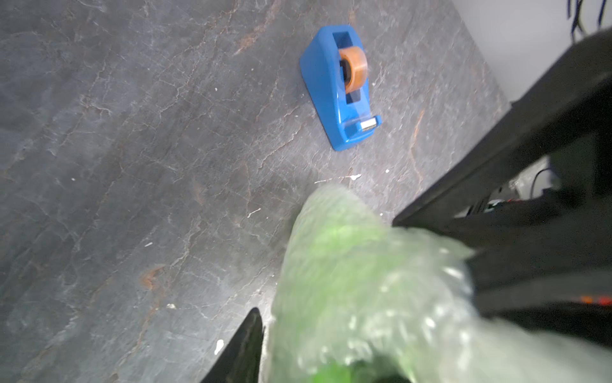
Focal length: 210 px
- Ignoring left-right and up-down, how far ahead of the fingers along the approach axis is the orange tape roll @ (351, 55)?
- 0.192 m
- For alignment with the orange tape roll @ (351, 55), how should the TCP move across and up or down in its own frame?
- right: 0.049 m, up: 0.107 m
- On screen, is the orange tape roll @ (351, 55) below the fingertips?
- no
